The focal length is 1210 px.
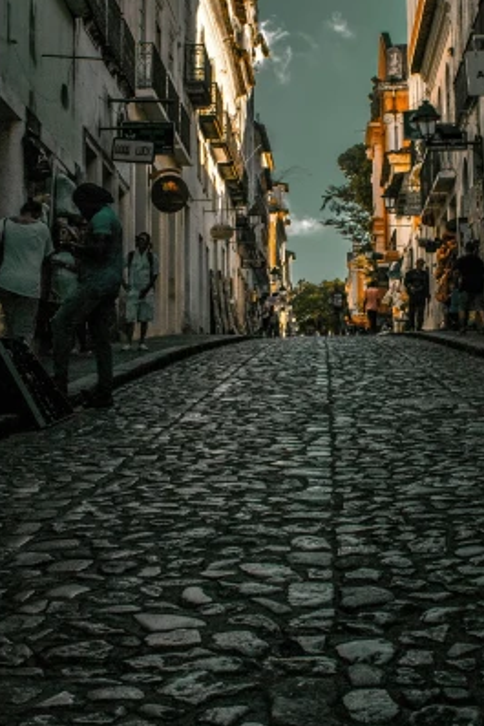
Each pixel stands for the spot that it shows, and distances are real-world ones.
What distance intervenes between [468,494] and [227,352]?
1318 centimetres

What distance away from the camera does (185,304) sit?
32.5 metres

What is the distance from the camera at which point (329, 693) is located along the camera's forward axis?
2.84 m

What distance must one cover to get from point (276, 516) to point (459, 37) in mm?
25205

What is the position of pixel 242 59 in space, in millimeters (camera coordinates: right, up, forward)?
(-4, 13125, 51798)

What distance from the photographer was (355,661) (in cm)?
307

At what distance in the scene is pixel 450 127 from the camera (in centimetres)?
2540

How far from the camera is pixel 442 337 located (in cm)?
1983

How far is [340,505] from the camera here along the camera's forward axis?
513 centimetres

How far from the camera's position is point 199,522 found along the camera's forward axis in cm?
485

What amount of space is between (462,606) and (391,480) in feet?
7.34

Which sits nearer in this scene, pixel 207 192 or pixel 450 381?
pixel 450 381

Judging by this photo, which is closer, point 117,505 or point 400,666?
point 400,666

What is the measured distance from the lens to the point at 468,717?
105 inches

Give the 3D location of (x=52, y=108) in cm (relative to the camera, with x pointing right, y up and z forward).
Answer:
(-265, 356, 1692)

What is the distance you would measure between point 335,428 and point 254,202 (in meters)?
52.8

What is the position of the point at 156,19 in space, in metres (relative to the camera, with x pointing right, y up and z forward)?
(-2.01, 8.06, 28.13)

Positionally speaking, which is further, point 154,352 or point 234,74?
point 234,74

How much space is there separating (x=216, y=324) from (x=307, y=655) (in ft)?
125

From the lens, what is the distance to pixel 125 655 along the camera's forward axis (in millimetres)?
3170

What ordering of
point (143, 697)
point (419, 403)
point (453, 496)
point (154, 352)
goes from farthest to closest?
1. point (154, 352)
2. point (419, 403)
3. point (453, 496)
4. point (143, 697)

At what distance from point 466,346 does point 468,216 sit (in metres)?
10.7

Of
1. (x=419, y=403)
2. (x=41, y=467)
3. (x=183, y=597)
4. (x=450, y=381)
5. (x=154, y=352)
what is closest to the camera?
(x=183, y=597)
